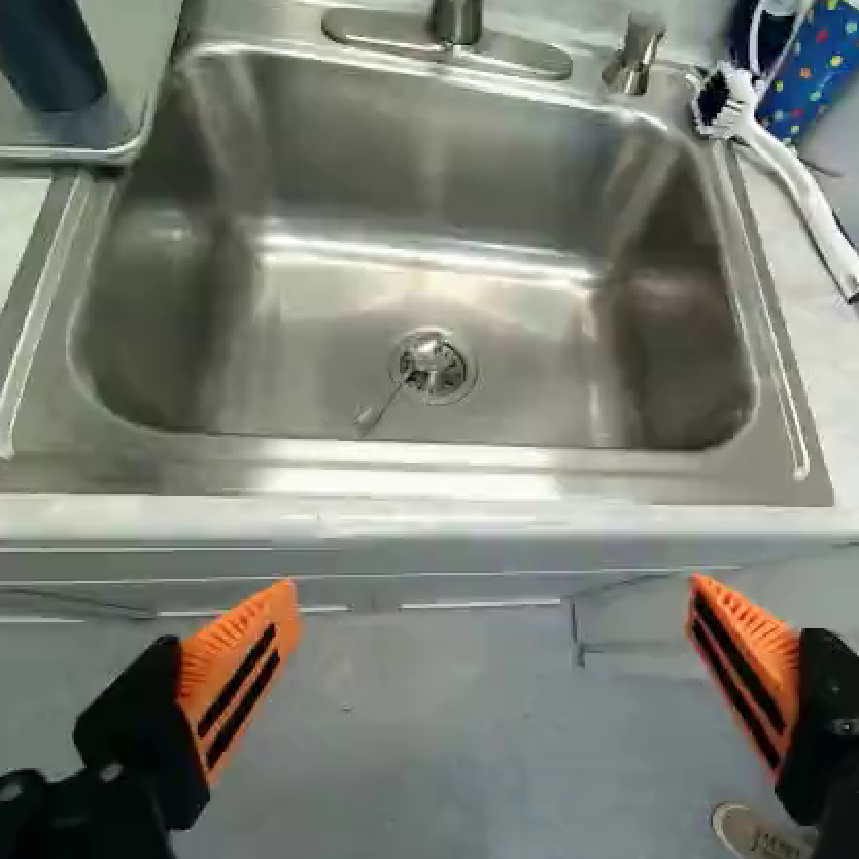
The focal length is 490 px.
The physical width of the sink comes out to 24.5 inches.
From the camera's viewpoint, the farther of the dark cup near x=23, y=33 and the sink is the sink.
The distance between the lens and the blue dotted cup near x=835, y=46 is 17.7 inches.
